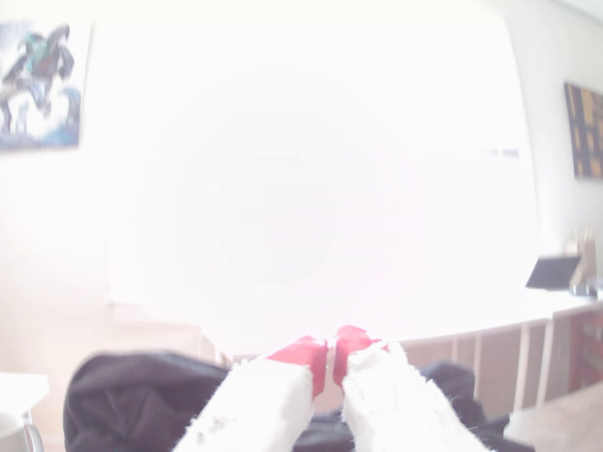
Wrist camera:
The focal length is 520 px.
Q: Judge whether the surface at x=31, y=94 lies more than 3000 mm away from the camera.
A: no
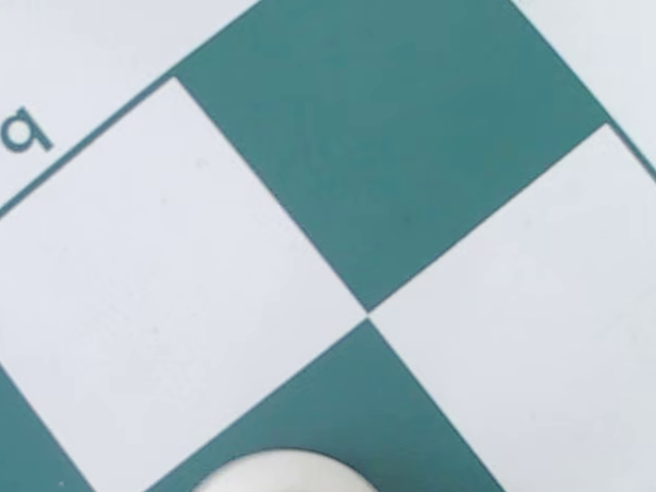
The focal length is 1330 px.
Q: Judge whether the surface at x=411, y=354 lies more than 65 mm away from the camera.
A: yes
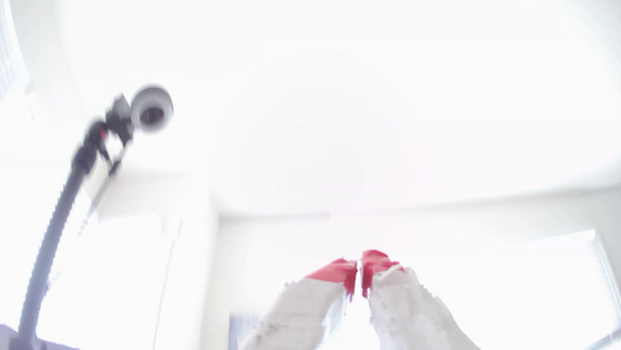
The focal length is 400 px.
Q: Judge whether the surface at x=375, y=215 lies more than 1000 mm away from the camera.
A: yes
